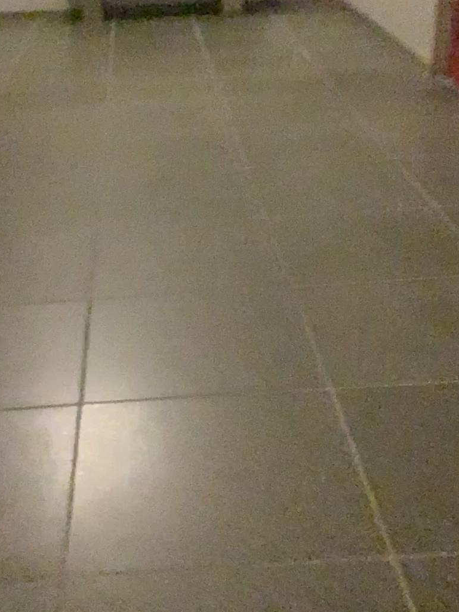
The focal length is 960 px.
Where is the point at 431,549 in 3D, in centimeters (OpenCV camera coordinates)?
(42, 51, 205)

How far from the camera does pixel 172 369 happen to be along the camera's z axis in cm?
273

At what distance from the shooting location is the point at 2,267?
3.43 metres

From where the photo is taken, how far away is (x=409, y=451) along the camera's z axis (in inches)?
93.1

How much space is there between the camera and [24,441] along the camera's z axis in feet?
7.95

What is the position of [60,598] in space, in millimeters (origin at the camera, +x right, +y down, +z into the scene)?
(-340, 588, 1929)

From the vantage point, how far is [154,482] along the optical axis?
2266 millimetres

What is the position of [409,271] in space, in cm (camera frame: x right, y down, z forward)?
(62, -12, 331)

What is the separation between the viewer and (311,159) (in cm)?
449

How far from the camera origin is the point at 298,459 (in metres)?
2.34

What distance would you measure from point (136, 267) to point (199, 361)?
0.74 meters

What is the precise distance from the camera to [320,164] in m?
4.42

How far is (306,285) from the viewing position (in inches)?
127
